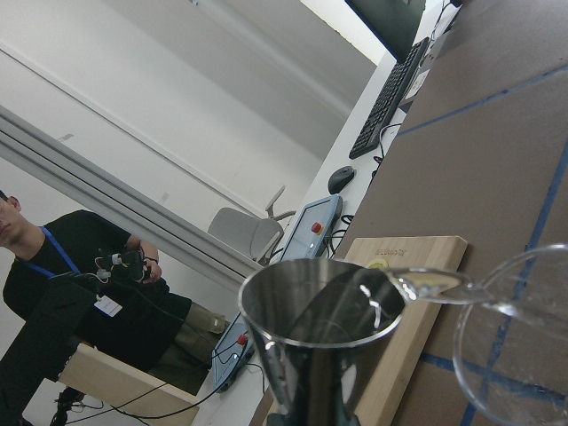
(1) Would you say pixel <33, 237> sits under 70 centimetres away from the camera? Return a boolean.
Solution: False
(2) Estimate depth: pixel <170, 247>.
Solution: 65 centimetres.
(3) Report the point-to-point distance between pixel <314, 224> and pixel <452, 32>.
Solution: 55 centimetres.
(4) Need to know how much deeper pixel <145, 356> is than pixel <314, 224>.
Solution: 48 centimetres.
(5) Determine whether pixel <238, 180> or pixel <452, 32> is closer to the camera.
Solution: Pixel <452, 32>.
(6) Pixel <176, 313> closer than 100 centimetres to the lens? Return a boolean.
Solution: False
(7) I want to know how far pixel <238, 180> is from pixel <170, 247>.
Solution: 207 centimetres.
